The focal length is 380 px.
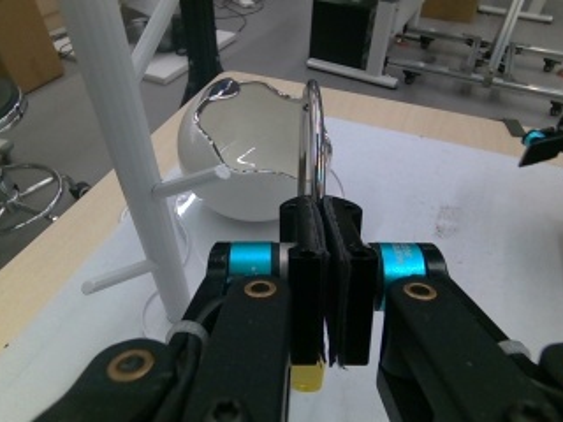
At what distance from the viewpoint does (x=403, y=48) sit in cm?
241.8

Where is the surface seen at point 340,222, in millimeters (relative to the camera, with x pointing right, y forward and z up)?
(15, 97, -3)

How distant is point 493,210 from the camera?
392mm

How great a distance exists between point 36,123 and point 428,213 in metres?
1.740

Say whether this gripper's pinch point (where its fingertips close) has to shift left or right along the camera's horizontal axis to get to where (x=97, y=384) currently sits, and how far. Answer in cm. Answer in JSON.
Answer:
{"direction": "left", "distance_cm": 3.4}

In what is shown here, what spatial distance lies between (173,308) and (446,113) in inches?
19.36

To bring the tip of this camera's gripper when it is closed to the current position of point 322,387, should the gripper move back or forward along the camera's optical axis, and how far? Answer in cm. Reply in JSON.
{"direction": "forward", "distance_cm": 14.6}

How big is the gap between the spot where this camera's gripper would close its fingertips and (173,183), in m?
0.095

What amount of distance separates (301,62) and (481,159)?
1.909m

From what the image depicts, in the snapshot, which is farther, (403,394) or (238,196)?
(238,196)

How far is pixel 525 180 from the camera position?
16.88 inches

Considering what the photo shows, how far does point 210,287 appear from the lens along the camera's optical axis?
7.9cm

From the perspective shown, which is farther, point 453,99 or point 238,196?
point 453,99

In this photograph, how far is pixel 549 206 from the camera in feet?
1.305

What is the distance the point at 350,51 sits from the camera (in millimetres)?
2024

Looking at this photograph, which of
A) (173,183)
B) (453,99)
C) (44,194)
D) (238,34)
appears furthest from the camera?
(238,34)

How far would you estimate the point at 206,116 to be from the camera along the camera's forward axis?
0.310 m

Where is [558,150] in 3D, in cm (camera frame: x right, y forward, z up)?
(22.7, 31.1, 5.0)

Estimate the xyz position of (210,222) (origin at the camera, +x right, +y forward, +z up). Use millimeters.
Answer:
(-65, 350, -10)

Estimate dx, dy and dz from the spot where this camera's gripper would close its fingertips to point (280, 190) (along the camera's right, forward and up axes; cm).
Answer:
(-1.0, 18.0, 2.3)

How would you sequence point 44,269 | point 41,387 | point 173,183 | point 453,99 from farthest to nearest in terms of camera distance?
point 453,99 → point 44,269 → point 41,387 → point 173,183

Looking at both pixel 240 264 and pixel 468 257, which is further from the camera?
pixel 468 257

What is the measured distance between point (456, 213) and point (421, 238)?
0.188 feet

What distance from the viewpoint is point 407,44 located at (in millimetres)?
2469

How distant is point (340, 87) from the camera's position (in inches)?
79.05

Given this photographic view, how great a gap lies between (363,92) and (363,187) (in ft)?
5.647
